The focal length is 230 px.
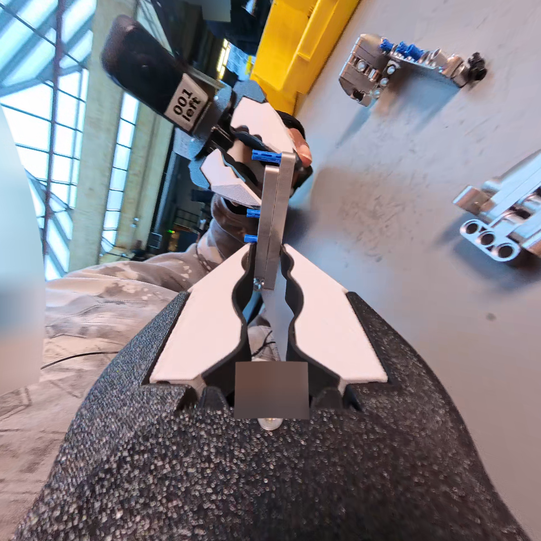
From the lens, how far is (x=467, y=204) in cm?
9.0

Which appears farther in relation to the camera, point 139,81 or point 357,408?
point 139,81

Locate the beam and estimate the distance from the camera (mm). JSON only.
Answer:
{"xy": [276, 204], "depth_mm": 129}

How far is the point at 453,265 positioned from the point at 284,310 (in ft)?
0.557

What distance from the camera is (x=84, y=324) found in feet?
0.759

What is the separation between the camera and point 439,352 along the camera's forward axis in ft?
0.316

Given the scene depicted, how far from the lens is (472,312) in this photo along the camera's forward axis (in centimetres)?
9.0

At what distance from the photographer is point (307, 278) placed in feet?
0.341

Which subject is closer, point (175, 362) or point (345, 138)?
point (175, 362)

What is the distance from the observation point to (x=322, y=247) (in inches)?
8.38

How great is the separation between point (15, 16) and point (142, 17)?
83.79 inches

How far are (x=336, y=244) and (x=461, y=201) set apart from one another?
0.339 ft

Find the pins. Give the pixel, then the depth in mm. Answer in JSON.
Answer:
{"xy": [253, 213], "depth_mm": 136}

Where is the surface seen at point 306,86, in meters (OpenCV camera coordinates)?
(0.063, -0.323, 0.397)

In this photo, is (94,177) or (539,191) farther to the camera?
(94,177)

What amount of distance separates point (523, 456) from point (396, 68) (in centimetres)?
24.8

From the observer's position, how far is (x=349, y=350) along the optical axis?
2.82 inches

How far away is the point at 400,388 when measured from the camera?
0.061 m

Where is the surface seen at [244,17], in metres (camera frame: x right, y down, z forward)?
(-0.268, -2.576, 2.309)
